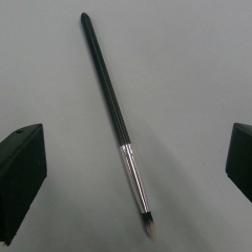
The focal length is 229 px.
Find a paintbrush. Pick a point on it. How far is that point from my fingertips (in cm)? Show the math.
Where the fingertips would meet: at (132, 139), depth ≈ 11.2 cm
Paintbrush: at (117, 119), depth ≈ 14.7 cm
Ahead = object depth - fingertip depth = 14.7 - 11.2 = 3.5 cm
Right of the fingertips ≈ -0.8 cm
Down from the fingertips ≈ -1.1 cm
Distance = √(ahead² + right² + down²) = √(3.5² + (-0.8)² + (-1.1)²) = 3.8 cm
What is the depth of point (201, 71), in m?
0.159
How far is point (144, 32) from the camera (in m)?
0.167
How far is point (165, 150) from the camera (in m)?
0.146
